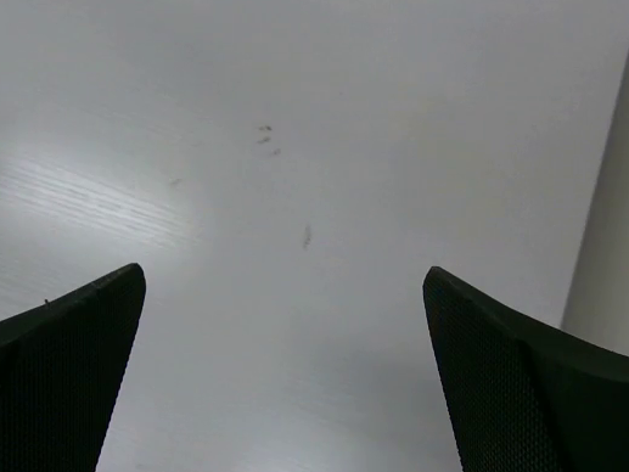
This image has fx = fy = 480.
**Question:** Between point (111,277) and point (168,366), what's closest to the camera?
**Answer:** Point (111,277)

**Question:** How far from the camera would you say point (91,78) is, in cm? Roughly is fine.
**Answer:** 39 cm

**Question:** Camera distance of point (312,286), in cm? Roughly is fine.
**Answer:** 40 cm

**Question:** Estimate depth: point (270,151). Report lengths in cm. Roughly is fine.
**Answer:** 40 cm

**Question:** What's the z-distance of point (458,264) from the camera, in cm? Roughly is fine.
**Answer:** 41 cm

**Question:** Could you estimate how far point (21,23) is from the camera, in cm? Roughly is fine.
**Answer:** 38 cm

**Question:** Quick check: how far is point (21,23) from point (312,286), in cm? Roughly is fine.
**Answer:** 33 cm

